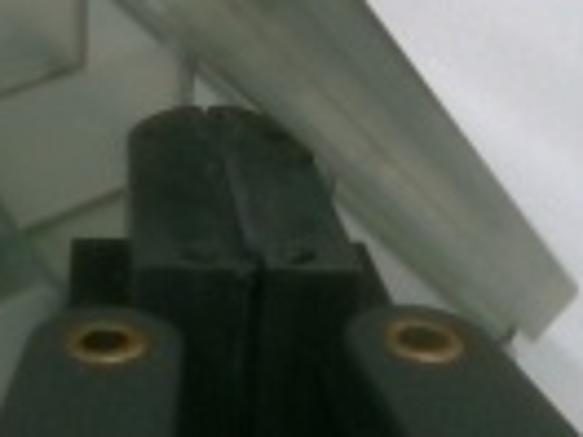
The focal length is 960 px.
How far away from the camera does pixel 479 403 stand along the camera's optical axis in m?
0.067

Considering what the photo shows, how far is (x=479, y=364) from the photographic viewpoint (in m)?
0.071

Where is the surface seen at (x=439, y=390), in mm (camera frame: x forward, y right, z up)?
(68, 9, -11)

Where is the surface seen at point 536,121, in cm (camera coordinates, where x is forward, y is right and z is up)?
(29.1, 6.9, 2.9)

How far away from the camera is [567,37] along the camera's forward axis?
0.324m

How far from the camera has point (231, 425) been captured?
0.258ft

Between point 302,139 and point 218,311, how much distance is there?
1.04 inches

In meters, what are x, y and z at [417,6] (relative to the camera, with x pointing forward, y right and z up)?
(0.324, 0.040, 0.070)

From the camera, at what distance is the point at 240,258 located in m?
0.078

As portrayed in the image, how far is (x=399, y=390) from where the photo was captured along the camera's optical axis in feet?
0.222

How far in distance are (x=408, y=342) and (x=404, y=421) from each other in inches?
0.41

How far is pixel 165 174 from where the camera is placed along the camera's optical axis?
89mm

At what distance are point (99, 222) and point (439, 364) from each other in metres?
0.170

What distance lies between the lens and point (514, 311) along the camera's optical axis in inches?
6.91

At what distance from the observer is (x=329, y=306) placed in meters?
0.078

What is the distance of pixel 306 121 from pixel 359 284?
0.077ft
